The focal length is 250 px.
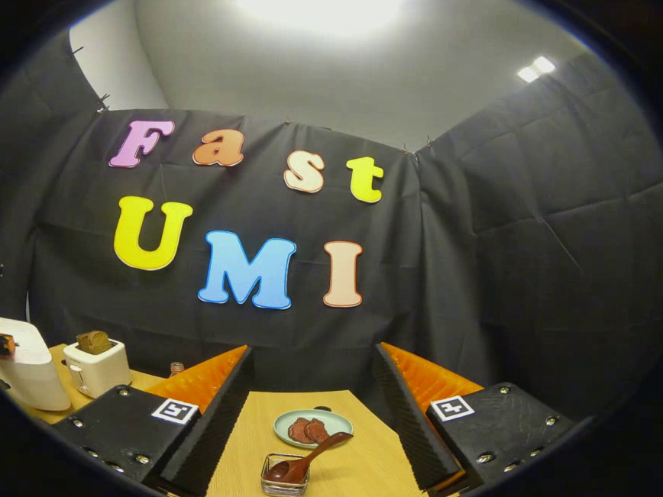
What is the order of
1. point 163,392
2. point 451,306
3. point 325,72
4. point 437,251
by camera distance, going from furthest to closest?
point 325,72 > point 437,251 > point 451,306 > point 163,392

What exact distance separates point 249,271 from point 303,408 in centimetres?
60.0

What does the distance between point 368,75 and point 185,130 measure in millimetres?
1781

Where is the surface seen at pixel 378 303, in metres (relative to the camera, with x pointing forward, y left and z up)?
(1.034, -0.206, -0.270)

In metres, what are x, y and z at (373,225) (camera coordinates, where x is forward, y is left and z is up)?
(1.138, -0.196, 0.120)

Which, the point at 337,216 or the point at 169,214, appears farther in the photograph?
the point at 337,216

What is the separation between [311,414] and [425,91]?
2.669 metres

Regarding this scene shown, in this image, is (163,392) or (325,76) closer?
(163,392)

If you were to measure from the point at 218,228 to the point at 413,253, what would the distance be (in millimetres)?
874

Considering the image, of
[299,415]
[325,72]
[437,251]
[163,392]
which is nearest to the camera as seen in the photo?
[163,392]

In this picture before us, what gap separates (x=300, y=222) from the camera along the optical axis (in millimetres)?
1030

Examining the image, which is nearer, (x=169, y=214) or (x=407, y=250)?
(x=169, y=214)

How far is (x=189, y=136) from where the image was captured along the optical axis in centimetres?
92.2

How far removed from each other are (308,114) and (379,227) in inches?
83.14

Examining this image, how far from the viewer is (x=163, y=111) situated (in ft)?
2.916

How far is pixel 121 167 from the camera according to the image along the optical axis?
0.752 m

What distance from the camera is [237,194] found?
965mm

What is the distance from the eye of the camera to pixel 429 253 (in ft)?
3.458

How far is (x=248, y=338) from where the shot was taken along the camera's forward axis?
83.3cm

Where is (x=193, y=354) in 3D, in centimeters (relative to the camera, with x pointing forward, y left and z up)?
(73.9, 50.8, -46.3)

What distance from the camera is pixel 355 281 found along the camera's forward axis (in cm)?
103.8

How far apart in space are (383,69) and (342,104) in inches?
27.27

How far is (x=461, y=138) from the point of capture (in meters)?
1.083
